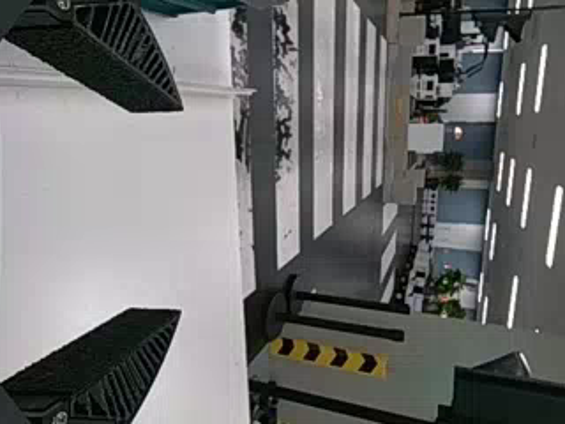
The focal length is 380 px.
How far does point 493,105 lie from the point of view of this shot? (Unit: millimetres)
It's 11292 millimetres away.
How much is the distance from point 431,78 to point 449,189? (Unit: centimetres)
Around 517.1 centimetres.
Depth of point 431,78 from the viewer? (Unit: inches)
Roughly 320.1 inches.
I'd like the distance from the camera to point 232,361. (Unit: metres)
About 0.677 metres.
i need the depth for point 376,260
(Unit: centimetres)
The depth is 638.5 centimetres.
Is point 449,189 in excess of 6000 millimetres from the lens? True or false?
true
